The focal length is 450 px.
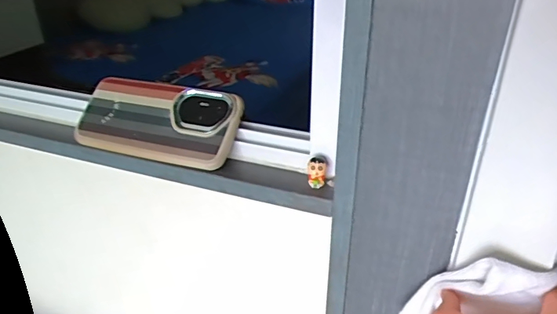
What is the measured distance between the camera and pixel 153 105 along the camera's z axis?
428mm

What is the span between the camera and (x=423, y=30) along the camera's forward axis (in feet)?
0.922

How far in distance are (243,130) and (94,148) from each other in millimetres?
144

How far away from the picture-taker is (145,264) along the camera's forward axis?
494mm

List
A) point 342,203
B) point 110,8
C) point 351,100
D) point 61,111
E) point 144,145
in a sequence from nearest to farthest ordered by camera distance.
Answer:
point 351,100
point 342,203
point 144,145
point 61,111
point 110,8

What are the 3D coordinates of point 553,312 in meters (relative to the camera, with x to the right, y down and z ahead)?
(0.183, 0.103, 0.298)

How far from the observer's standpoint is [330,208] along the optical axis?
0.368m

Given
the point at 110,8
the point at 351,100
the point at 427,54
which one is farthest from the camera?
the point at 110,8

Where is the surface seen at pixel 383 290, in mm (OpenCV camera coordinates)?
(91, 116, 389)

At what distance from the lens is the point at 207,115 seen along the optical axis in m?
0.414

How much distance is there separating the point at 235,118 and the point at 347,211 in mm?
133

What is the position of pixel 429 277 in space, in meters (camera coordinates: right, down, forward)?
(0.123, 0.098, 0.363)

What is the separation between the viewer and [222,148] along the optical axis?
397 millimetres

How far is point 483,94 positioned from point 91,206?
1.269ft

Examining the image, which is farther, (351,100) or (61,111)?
(61,111)

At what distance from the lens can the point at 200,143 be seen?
40.3 centimetres

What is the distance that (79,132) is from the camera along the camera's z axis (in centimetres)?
42.3

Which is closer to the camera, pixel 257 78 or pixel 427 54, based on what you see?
pixel 427 54

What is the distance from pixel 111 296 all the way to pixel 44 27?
86.2cm

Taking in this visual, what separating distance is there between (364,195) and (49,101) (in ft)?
1.104

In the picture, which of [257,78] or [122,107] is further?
[257,78]

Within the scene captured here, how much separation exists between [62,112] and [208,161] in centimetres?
17.9

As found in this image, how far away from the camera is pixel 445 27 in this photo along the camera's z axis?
0.276 metres
